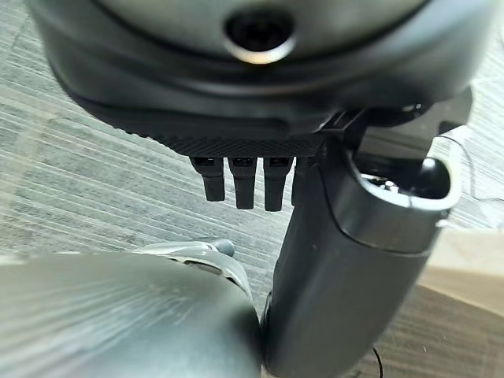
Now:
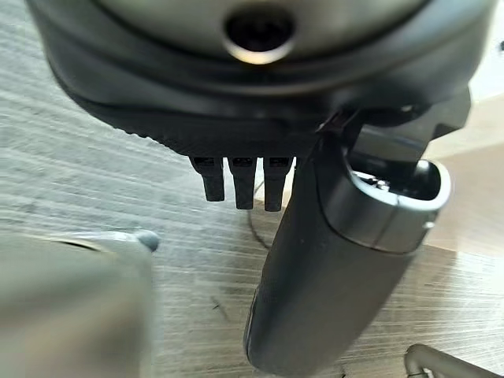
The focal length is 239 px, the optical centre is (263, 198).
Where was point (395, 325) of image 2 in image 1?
out of view
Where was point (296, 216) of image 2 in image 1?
on the gripper
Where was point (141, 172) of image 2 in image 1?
[222, 212]
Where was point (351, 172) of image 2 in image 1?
moved
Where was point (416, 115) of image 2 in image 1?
on the gripper
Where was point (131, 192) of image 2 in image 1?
[211, 230]
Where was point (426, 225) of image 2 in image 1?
on the gripper
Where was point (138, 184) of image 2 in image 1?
[218, 223]
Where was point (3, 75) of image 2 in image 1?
hidden
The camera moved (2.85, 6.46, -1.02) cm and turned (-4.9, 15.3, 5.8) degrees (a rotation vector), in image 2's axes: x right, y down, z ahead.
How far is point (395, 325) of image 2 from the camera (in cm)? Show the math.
Match in image 1: out of view, so can't triangulate
Estimated depth ≈ 91.3 cm
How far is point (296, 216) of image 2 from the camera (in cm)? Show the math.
Match in image 1: it moves with the camera, so can't triangulate
Estimated depth ≈ 7.6 cm
